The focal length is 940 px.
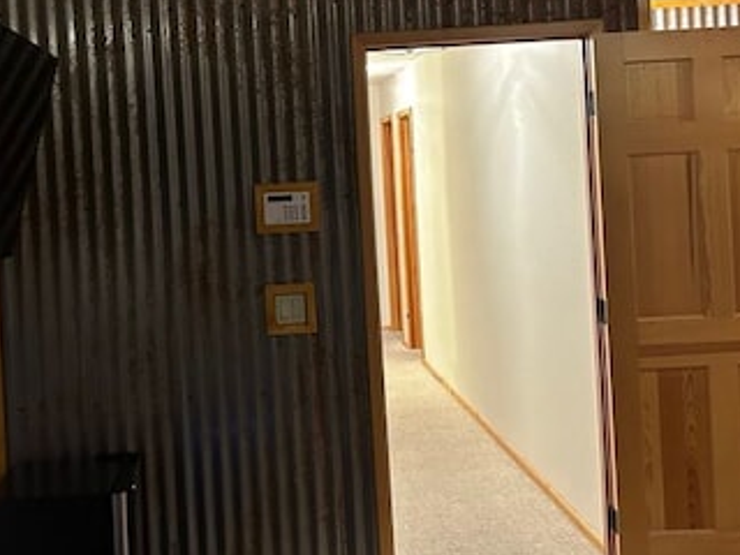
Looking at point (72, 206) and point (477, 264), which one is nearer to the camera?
point (72, 206)

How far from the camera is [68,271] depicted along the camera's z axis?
10.7 ft

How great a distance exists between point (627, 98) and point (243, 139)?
1.37 metres

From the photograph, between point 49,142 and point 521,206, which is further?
point 521,206

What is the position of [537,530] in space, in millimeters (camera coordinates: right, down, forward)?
(691, 1054, 4161)

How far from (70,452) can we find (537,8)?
2.32 m

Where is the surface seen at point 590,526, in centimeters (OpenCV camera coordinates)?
(88, 100, 403)

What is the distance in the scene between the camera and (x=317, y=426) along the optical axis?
3.45 metres

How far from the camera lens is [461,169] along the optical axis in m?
5.94

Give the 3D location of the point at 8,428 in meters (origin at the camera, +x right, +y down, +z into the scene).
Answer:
(-1.29, 0.54, 3.30)

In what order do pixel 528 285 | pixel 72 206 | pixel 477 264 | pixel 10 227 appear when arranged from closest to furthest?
1. pixel 10 227
2. pixel 72 206
3. pixel 528 285
4. pixel 477 264

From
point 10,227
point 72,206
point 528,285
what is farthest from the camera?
point 528,285

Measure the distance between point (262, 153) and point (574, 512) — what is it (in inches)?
82.7

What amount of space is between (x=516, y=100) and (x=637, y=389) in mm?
1666

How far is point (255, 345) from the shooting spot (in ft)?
11.1

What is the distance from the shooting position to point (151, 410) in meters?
3.36

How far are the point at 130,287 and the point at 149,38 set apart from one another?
0.90m

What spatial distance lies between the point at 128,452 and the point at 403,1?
189 cm

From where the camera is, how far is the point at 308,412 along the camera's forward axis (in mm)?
3444

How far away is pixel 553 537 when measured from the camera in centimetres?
409

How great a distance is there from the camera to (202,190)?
10.8ft

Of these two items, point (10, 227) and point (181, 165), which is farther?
point (181, 165)

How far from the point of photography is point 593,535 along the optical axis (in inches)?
158
